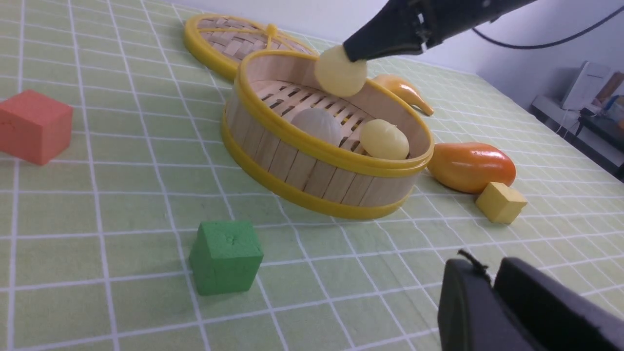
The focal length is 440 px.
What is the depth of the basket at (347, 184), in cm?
41.4
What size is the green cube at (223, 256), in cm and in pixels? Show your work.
True size: about 5.1 cm
Edge pixels: (189, 260), (262, 252)
Apparent size = sqrt((262 - 189)^2 + (260 - 252)^2) = 73 px
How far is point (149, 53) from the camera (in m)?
0.52
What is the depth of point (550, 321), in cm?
8.8
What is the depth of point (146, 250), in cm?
29.3
